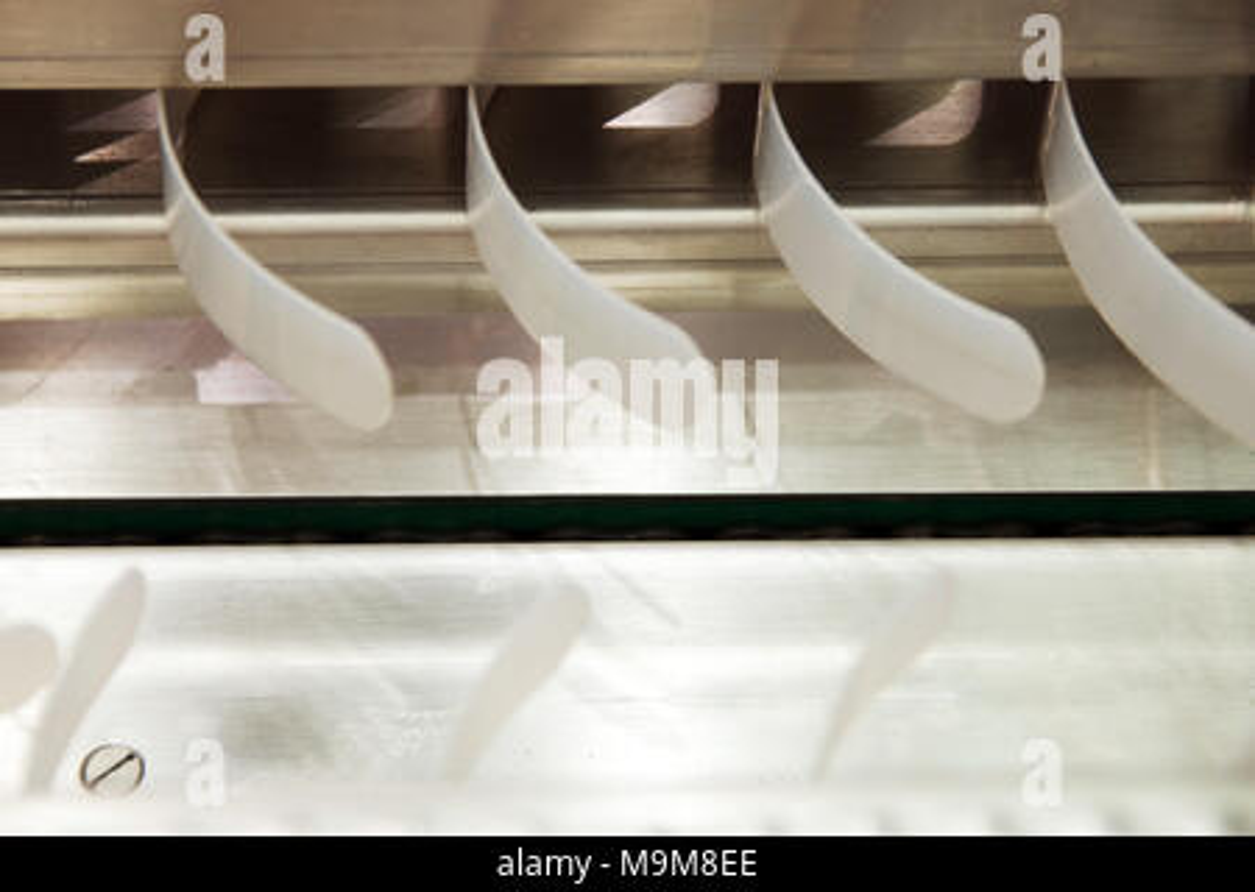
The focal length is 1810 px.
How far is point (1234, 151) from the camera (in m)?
0.548
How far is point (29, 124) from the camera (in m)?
0.550
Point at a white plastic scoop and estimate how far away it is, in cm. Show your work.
Position in the image: (891, 294)
Edge pixels: (754, 168), (1024, 416)
Apparent size = sqrt((1024 - 754)^2 + (416 - 168)^2) = 367 px
True size ≈ 9.0 cm
Depth = focal length * true size / apparent size = 1810 * 9.0 / 367 = 44.4 cm
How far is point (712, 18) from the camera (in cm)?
49.4
